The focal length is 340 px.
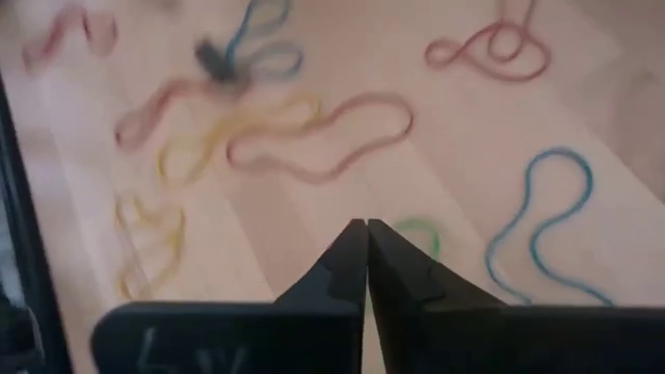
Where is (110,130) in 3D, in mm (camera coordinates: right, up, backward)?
(-206, 52, -311)

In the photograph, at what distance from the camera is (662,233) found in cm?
18.4

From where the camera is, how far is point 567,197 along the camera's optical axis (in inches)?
7.89

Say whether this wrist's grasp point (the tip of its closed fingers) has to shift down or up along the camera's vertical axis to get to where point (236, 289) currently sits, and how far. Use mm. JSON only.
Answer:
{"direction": "down", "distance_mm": 56}

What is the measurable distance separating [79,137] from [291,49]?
22.3 cm

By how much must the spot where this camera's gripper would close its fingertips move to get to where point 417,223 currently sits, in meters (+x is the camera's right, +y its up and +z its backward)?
(0.045, -0.006, -0.111)

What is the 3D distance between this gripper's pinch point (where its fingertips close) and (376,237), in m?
0.01

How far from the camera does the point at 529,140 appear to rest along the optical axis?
21.4cm

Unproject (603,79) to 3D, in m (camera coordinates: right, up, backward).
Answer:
(0.171, 0.067, -0.210)

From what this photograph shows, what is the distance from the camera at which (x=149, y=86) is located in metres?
0.31

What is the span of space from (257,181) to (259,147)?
0.091 feet

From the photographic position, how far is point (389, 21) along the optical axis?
25.9cm

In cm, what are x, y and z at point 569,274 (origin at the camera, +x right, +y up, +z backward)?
(13.7, -5.1, -19.1)

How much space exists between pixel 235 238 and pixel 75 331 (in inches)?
6.34

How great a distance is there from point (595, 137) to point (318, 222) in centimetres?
18.3

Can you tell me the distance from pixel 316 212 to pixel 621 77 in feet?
0.70

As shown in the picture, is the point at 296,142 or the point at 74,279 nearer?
the point at 296,142

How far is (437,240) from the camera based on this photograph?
0.703 feet

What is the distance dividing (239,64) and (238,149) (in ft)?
0.25

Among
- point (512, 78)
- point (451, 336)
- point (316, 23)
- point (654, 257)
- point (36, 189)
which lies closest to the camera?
point (451, 336)

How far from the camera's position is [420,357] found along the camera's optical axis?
6.3 centimetres

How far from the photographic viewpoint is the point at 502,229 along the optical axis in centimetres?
20.6

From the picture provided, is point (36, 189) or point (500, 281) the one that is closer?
point (500, 281)

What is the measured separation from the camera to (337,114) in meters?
0.25

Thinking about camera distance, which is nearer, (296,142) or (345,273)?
(345,273)

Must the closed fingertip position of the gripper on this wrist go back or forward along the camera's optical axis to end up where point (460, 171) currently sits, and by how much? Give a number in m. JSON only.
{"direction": "forward", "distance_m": 0.111}

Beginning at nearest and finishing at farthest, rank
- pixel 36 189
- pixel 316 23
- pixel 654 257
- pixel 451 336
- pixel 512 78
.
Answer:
1. pixel 451 336
2. pixel 654 257
3. pixel 512 78
4. pixel 316 23
5. pixel 36 189
